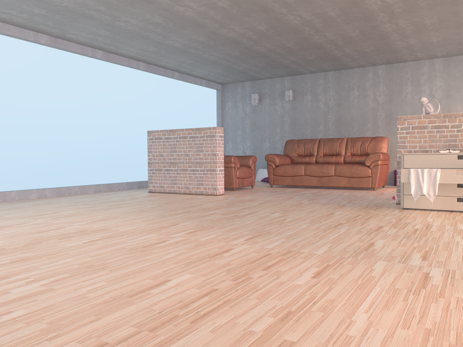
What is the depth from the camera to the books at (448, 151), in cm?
426.3
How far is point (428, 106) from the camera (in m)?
4.611
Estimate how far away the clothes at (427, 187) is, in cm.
405.3
